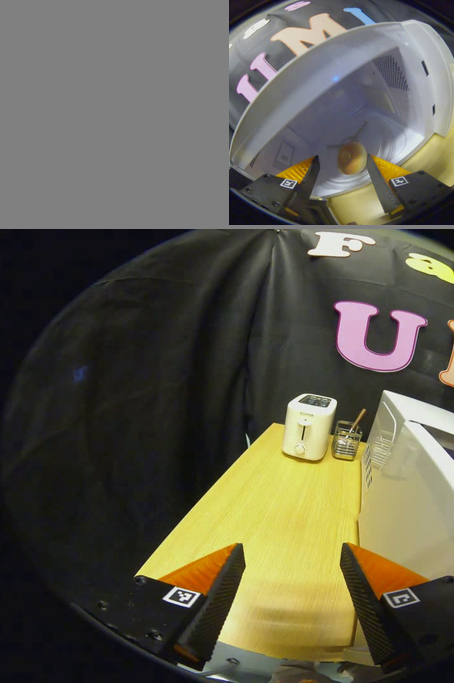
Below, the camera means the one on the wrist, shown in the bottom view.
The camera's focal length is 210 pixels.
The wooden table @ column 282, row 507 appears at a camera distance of 0.376 metres.
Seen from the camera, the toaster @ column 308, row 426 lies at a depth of 0.458 metres.
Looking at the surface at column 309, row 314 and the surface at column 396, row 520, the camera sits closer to the surface at column 396, row 520.
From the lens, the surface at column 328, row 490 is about 0.406 metres away.
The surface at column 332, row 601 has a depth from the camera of 0.190 metres.
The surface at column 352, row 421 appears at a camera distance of 0.597 metres.
